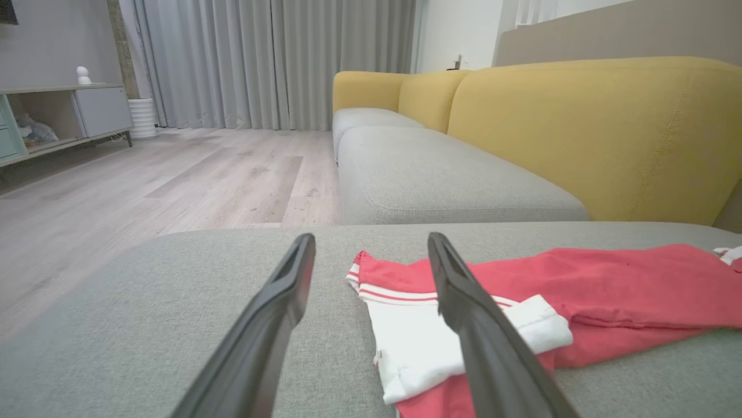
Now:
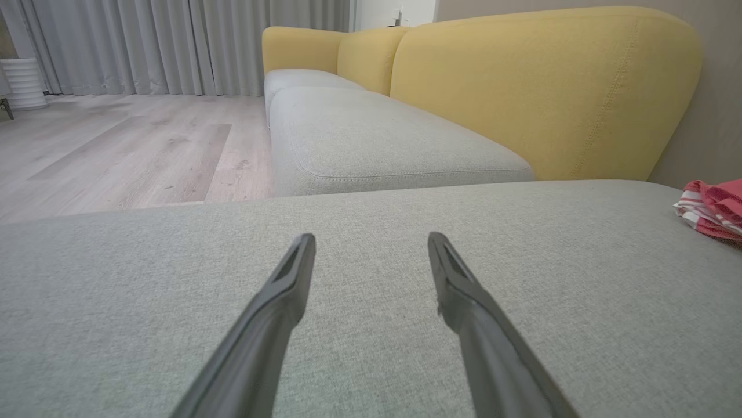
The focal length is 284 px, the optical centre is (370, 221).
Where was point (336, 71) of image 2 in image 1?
[397, 109]
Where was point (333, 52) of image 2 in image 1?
[394, 92]
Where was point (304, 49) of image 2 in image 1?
[369, 90]
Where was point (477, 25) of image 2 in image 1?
[534, 72]
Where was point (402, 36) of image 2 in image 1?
[462, 79]
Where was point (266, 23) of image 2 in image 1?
[337, 65]
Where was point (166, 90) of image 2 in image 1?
[249, 125]
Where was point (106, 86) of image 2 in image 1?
[202, 121]
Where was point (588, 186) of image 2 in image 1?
[634, 228]
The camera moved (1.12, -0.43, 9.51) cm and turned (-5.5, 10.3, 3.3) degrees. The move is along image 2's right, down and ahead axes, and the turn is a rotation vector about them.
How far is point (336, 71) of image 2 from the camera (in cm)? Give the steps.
Match in image 1: (397, 109)
Lens distortion: small
Corrected for the turn = (397, 109) rotated by (5.5, -10.3, -3.3) degrees = (338, 76)
Shift in y = 76 - 71 = 5 px, too small to triangulate
Depth by eye ≈ 245.3 cm
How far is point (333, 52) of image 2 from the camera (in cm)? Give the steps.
Match in image 1: (394, 92)
Lens distortion: small
Corrected for the turn = (394, 92) rotated by (5.5, -10.3, -3.3) degrees = (334, 57)
Shift in y = 57 - 52 = 5 px, too small to triangulate
Depth by eye ≈ 239.5 cm
